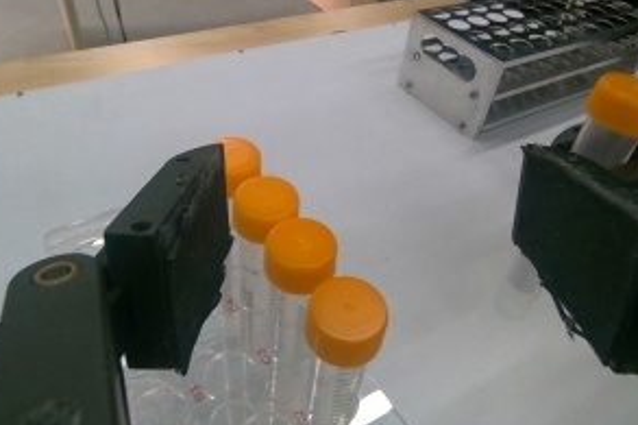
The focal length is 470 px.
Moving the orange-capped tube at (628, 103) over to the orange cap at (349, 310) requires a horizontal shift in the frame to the left.
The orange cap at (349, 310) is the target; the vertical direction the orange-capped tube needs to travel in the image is down.
